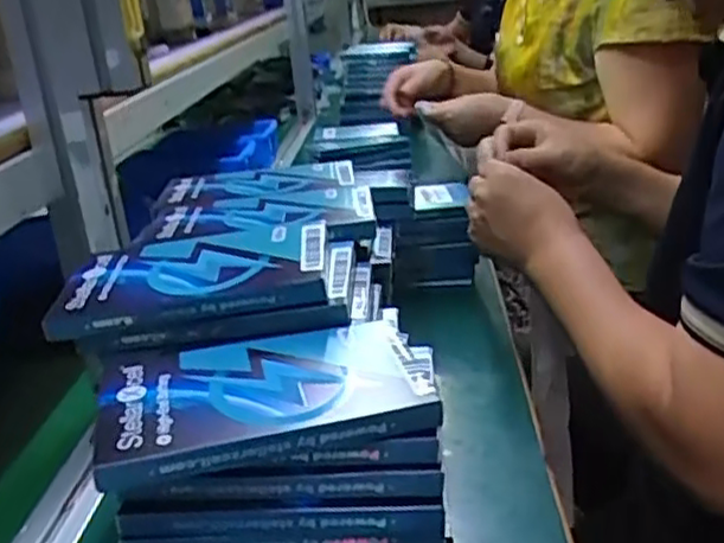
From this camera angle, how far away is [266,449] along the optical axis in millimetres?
303

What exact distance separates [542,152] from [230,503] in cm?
52.3

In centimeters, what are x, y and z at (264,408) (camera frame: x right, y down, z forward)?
(-3.9, 5.4, 31.7)

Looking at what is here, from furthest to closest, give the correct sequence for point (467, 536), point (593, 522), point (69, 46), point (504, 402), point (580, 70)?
point (580, 70)
point (593, 522)
point (504, 402)
point (69, 46)
point (467, 536)

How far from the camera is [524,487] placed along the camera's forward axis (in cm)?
50.4

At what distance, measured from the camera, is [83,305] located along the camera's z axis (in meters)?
0.385

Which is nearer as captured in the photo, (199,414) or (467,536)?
(199,414)

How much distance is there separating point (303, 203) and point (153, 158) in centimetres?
64.9

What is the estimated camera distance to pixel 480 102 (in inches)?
40.26

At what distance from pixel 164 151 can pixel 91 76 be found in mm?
551

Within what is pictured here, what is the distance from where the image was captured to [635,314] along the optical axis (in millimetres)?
537

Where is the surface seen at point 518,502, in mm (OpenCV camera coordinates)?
(97, 143, 490)

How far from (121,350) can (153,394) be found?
7.0 centimetres

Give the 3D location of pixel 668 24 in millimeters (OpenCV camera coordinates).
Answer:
(296, -238, 758)

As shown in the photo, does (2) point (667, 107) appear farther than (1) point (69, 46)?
Yes

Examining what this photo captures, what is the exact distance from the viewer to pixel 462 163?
125.0cm

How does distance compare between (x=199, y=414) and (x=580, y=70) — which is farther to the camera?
(x=580, y=70)

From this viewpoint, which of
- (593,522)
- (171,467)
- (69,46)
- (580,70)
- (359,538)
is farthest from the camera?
(580,70)

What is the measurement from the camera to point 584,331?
1.819 ft

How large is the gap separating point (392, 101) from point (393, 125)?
1.72 inches

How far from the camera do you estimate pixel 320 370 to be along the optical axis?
33.8 cm

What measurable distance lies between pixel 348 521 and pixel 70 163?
0.348 meters

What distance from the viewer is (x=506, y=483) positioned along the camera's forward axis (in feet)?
1.666
